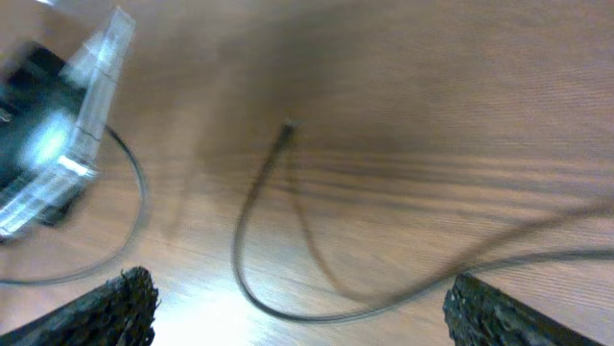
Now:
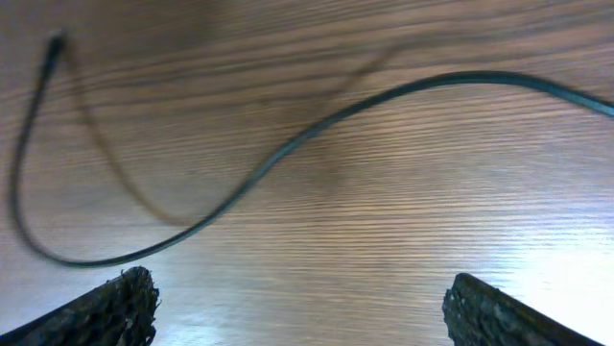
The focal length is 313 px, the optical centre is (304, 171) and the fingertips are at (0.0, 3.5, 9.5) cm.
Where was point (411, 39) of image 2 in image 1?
out of view
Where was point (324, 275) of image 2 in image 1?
out of view
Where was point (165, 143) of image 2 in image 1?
[357, 226]
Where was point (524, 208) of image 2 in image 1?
out of view
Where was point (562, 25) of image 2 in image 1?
out of view
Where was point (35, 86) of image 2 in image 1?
[264, 155]
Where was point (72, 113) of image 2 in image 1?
[284, 181]
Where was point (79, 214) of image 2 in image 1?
[267, 262]
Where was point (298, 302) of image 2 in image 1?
out of view
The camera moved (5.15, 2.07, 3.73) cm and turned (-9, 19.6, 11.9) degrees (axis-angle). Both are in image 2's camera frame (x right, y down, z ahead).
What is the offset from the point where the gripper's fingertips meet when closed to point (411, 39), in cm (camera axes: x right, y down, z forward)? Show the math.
Match in image 1: out of view, so can't triangulate
Depth ~ 15.4 cm
Right of the camera = (x - centre x) * depth / focal length = (411 - 304) * 15.4 / 313 = 5.3 cm
Down from the camera = (y - centre y) * depth / focal length = (39 - 171) * 15.4 / 313 = -6.5 cm
From the fingertips = (right, down, depth) - fingertips = (5.3, -6.5, 15.4) - (0.0, 3.5, 9.5) = (5.3, -10.0, 5.9) cm
If I closed now, would that point be between the fingertips? no
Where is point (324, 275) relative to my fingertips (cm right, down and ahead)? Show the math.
Match in image 1: out of view, so can't triangulate
Depth ~ 17.7 cm
Right of the camera = (x - centre x) * depth / focal length = (324 - 304) * 17.7 / 313 = 1.1 cm
Down from the camera = (y - centre y) * depth / focal length = (275 - 171) * 17.7 / 313 = 5.9 cm
From the fingertips = (right, down, depth) - fingertips = (1.1, 5.9, 17.7) - (0.0, 3.5, 9.5) = (1.1, 2.4, 8.2) cm
If I closed now, would that point be between the fingertips? no
